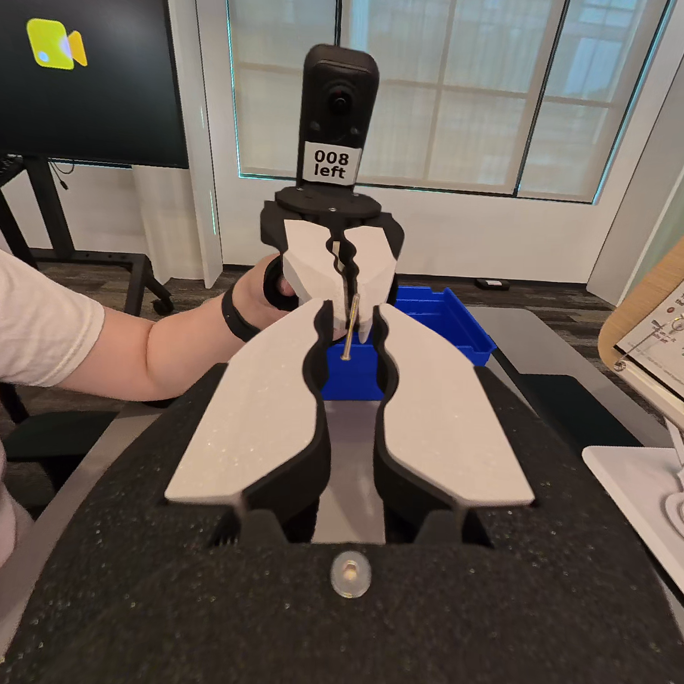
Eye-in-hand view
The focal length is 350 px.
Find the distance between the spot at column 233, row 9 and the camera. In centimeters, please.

221 centimeters.

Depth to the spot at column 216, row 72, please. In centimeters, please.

232 centimeters.

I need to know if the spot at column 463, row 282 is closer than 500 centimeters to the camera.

Yes.

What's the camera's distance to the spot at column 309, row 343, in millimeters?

101 millimeters.

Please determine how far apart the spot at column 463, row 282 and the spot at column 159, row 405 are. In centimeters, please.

308 centimeters.

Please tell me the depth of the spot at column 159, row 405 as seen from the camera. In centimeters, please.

47 centimeters.

